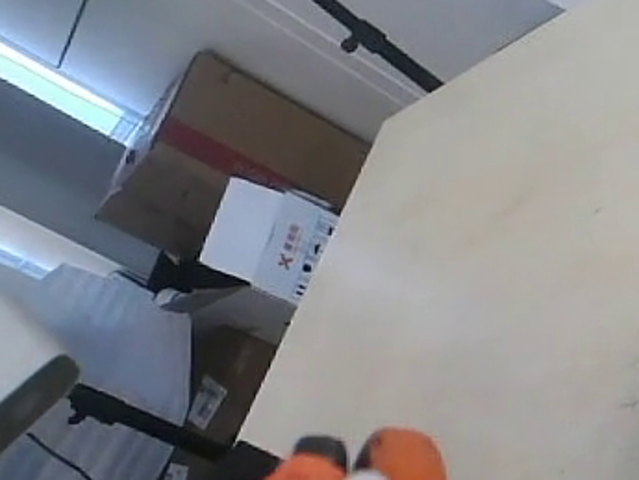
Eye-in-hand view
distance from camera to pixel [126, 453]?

1.900 metres from the camera.

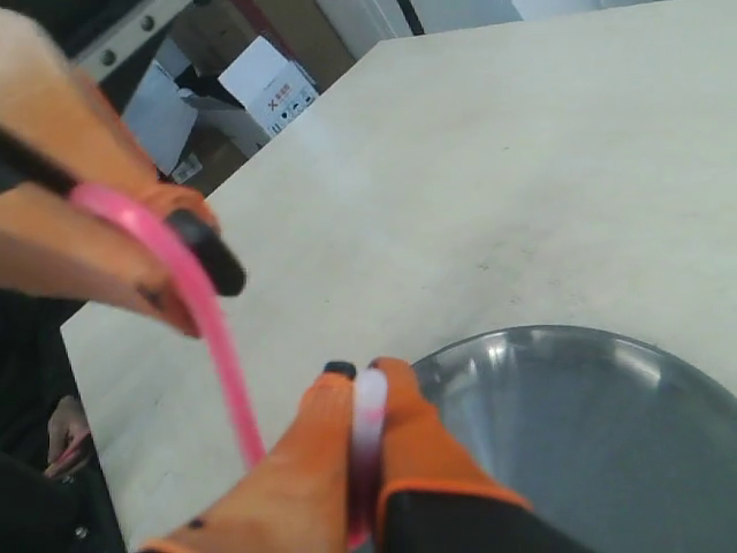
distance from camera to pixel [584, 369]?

0.324 metres from the camera.

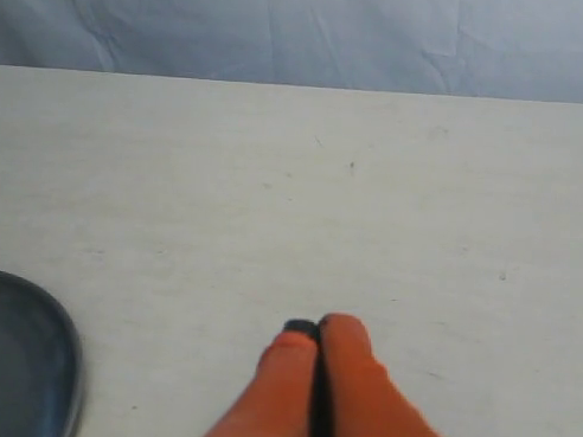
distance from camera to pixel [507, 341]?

0.336 metres from the camera.

